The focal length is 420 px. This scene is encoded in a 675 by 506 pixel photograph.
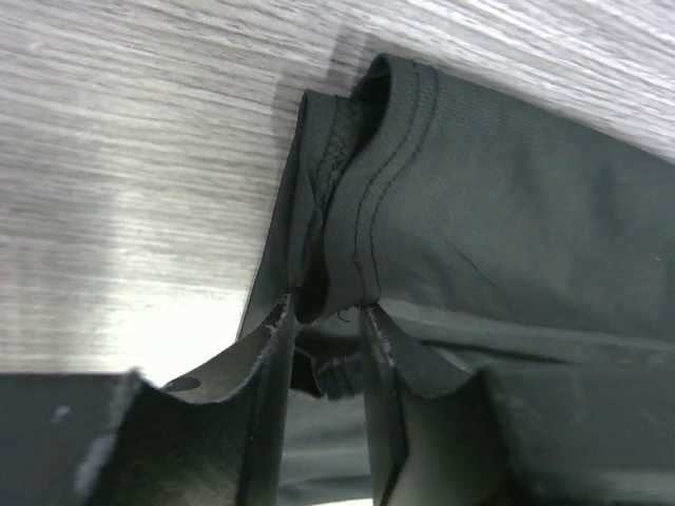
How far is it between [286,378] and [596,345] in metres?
0.181

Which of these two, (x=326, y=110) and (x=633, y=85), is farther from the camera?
(x=633, y=85)

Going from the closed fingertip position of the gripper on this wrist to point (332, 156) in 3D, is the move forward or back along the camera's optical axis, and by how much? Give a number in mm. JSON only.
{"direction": "back", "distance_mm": 24}

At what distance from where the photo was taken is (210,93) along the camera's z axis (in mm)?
110

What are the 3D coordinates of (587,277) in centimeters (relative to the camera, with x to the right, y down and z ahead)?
(11.3, 1.0, 18.6)

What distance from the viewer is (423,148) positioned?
0.129m

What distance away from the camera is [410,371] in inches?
3.21

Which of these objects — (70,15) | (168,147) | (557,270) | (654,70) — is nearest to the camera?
(70,15)

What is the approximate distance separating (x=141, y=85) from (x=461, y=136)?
0.092m

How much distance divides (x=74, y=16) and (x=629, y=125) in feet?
0.574

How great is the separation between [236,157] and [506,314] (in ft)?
0.440

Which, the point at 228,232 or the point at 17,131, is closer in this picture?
the point at 17,131

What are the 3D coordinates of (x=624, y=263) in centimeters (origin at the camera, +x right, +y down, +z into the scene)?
(13.1, 0.4, 18.7)

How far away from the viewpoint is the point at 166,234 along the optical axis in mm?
130

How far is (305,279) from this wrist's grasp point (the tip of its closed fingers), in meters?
0.013

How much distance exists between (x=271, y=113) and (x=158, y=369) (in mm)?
109

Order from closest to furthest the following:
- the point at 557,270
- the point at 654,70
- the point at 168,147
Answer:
the point at 168,147
the point at 654,70
the point at 557,270

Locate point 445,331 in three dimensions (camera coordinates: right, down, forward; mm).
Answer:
(47, 33, 180)

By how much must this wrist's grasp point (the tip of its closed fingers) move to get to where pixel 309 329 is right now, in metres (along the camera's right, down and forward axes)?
(-0.008, 0.011, 0.012)

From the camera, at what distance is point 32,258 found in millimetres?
125

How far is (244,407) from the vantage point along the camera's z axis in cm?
6.0

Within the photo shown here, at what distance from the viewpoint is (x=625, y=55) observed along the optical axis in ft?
0.435

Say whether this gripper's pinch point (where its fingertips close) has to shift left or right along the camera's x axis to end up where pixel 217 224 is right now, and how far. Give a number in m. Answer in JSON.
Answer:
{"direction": "left", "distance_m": 0.035}

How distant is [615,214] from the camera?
168 mm

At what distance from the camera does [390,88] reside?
0.378 ft

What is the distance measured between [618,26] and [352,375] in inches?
5.77
